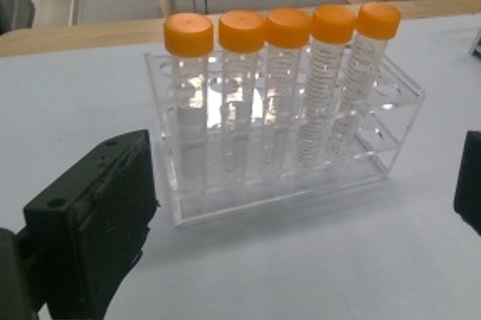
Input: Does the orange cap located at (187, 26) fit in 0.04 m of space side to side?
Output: Yes
